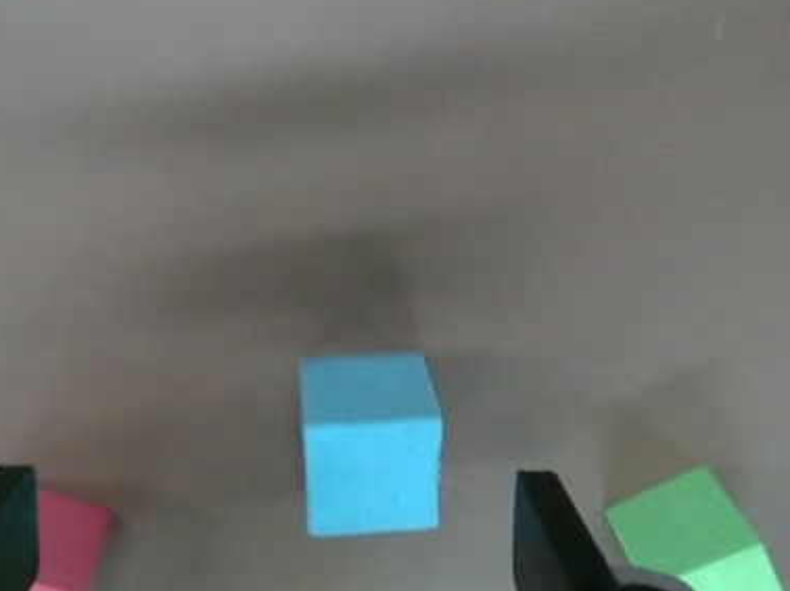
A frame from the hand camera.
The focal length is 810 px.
Question: How far the fingers are from the blue block?
(1) 4.7 in
(2) 12.4 in
(3) 7.7 in
(4) 20.1 in
Answer: (3)

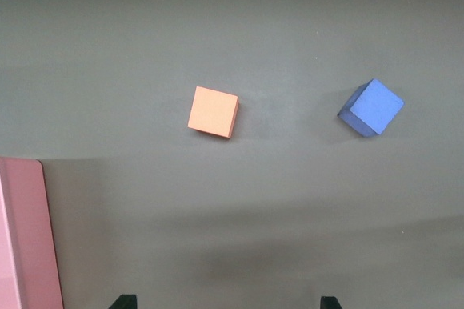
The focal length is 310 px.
Question: How far the fingers are from the blue block at (374,106)?
(1) 14.8 in
(2) 31.4 in
(3) 6.9 in
Answer: (1)

